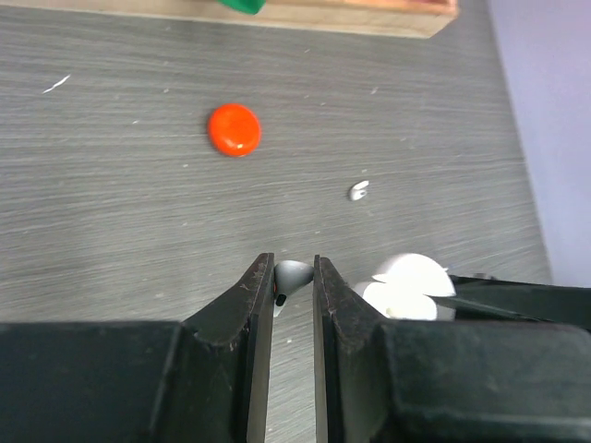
- measured depth of the red disc (mm): 331
- the red disc width, estimated (mm): 49
